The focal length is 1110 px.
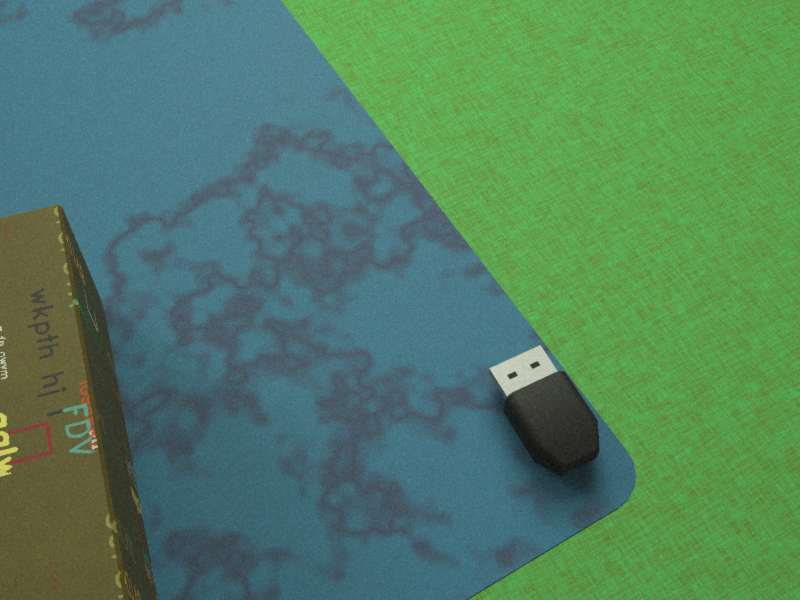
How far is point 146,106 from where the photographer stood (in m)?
0.32

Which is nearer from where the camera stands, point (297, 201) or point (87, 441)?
point (87, 441)

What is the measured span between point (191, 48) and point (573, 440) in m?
0.16

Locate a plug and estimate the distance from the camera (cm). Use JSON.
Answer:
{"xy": [547, 412], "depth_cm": 25.4}

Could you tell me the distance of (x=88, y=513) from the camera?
0.20m

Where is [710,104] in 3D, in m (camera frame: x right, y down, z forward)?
(0.366, -0.231, 1.313)

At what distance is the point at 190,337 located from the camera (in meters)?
0.28

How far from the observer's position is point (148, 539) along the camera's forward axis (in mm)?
248

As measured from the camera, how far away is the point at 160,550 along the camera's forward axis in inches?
9.69

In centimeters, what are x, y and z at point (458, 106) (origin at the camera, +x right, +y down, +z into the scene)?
(6.9, -22.8, 131.0)

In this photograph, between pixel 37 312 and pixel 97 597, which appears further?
pixel 37 312

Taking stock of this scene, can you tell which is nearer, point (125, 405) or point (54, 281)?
point (54, 281)

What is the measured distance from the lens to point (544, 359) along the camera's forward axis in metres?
0.26

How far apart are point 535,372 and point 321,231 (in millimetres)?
70

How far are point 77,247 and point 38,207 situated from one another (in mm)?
49

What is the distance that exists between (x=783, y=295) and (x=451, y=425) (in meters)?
0.99

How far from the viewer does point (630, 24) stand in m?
1.38

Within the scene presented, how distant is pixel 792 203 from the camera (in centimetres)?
123.7
